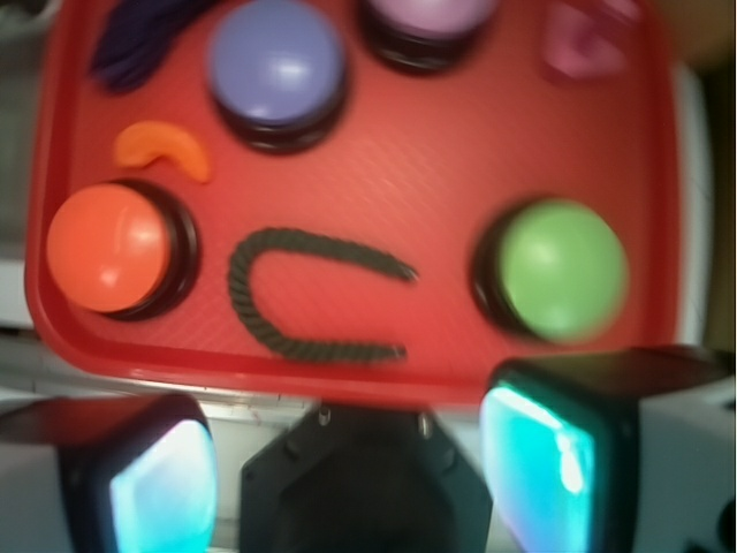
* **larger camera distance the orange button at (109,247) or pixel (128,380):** pixel (128,380)
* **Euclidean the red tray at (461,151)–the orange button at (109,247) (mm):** 206
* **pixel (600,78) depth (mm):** 227
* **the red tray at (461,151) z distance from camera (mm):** 227
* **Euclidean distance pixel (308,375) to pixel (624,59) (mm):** 285
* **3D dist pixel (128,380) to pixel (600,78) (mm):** 350
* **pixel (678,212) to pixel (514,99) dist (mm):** 125
